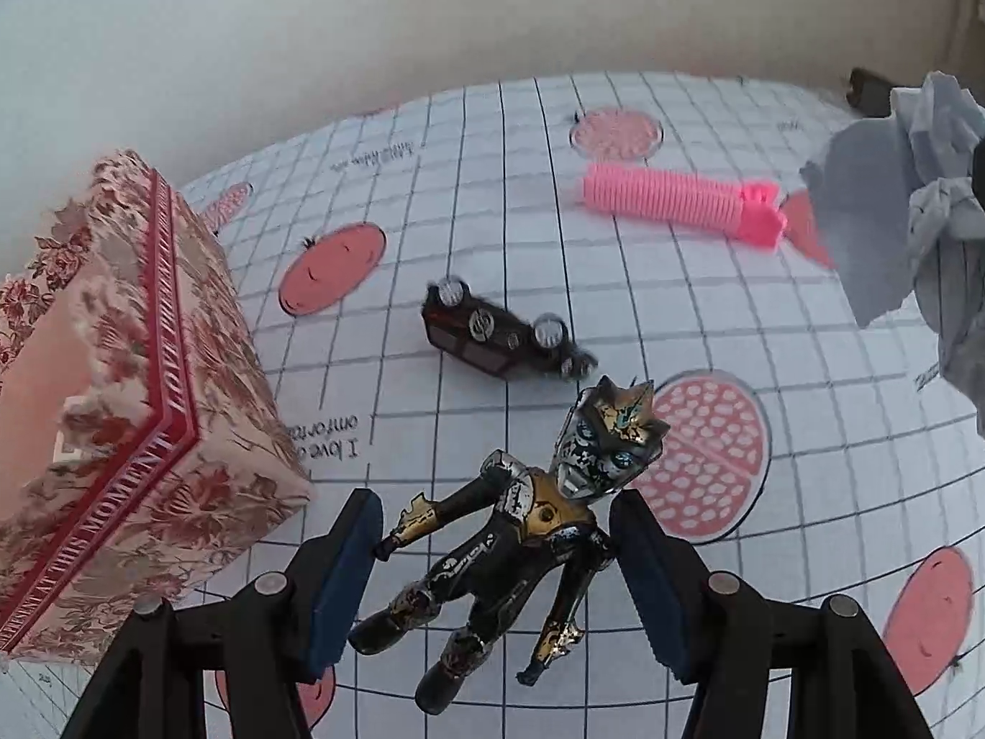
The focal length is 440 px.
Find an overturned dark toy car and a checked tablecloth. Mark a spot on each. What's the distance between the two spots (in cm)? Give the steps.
Overturned dark toy car: pixel (501, 335), depth ≈ 16.2 cm
Checked tablecloth: pixel (818, 465), depth ≈ 14.4 cm
Gap across the image ≈ 14.1 cm
Depth gap = 16.2 - 14.4 = 1.8 cm
Distance = √(gap across the image² + depth gap²) = √(14.1² + 1.8²) = 14.2 cm
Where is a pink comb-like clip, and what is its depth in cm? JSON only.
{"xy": [681, 202], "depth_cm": 19.8}
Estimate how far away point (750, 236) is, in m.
0.194
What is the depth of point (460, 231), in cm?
23.3
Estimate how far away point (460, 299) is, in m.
0.169
